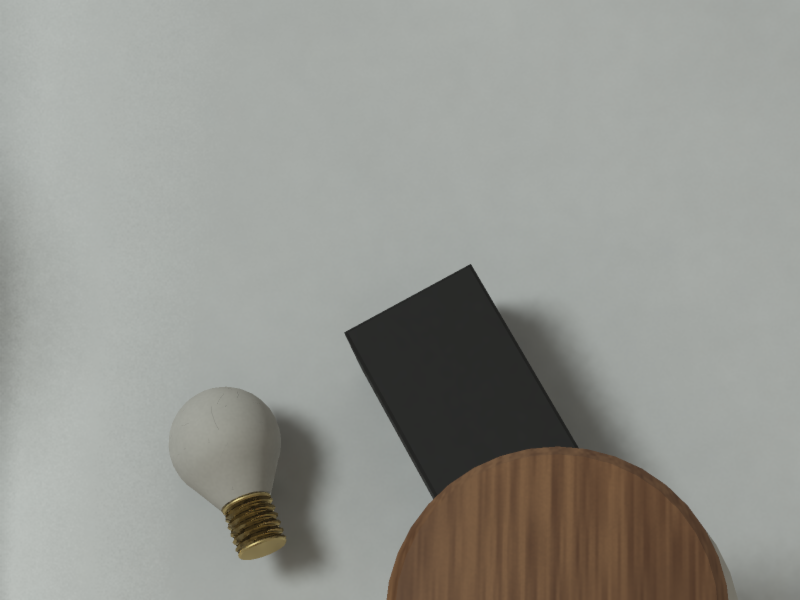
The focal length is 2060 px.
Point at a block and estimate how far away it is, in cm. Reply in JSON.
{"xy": [455, 380], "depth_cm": 45.8}
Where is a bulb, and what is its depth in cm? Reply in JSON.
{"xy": [232, 463], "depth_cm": 46.4}
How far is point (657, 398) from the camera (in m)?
0.480
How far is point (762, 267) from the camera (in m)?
0.487
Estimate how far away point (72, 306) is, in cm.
50.6
